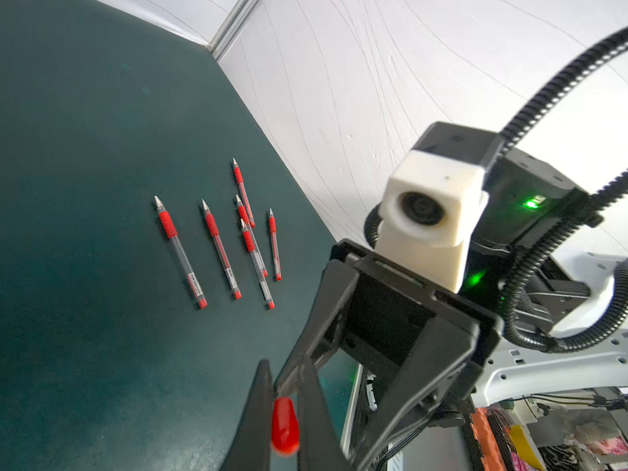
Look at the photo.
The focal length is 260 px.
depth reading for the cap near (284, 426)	8 cm.
